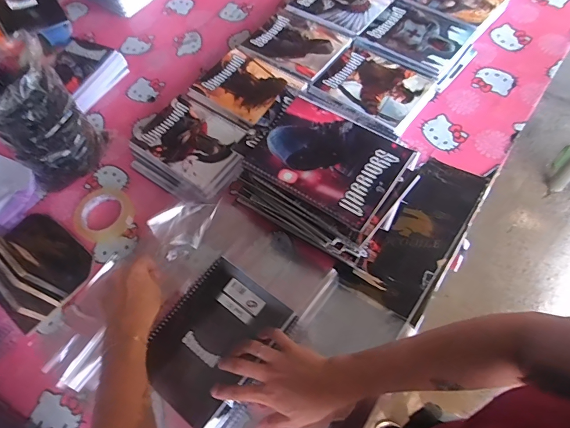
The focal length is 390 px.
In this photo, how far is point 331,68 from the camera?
0.822m

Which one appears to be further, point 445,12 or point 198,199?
point 445,12

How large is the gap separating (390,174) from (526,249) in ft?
4.654

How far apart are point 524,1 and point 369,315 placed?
2.974 feet

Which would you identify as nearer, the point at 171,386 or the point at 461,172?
the point at 171,386

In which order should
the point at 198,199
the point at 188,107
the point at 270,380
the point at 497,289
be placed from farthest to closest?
the point at 497,289
the point at 188,107
the point at 198,199
the point at 270,380

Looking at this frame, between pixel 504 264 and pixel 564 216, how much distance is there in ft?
1.408

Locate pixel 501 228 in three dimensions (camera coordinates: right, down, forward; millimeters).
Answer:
(930, 64, 1682)

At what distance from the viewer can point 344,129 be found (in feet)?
1.911

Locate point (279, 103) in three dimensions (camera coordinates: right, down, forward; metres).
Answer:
(-0.008, -0.177, 0.626)

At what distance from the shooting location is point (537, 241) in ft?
5.527

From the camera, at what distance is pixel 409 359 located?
1.519ft

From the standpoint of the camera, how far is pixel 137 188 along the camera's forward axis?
0.779 metres

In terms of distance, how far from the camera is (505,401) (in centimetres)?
32.1

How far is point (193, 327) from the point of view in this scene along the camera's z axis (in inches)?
22.78

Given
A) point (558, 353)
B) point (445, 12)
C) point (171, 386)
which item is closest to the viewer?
point (558, 353)

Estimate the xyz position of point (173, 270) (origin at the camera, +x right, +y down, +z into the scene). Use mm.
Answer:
(-208, 105, 732)

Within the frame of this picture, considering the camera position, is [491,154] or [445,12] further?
[445,12]

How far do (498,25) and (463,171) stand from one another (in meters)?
0.458

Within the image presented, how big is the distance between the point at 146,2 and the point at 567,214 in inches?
73.71

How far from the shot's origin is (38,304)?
64.9 centimetres

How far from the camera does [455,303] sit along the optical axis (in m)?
1.526

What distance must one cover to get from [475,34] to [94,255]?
928 mm
